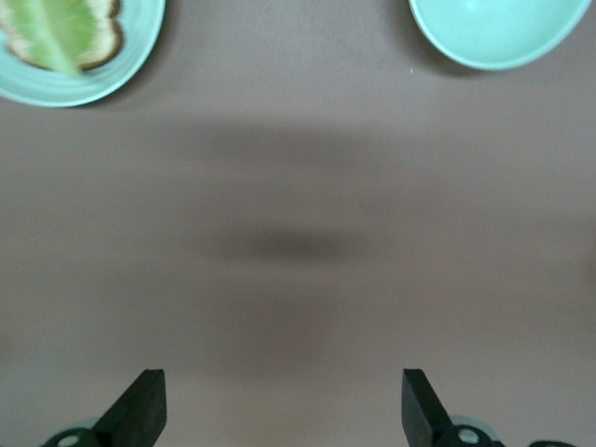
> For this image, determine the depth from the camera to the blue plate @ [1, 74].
Approx. 0.326 m
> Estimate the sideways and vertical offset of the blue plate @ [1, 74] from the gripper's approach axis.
0.242 m left; 0.172 m up
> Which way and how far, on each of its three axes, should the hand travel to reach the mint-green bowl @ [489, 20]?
0.153 m right; 0.212 m up; 0.172 m forward
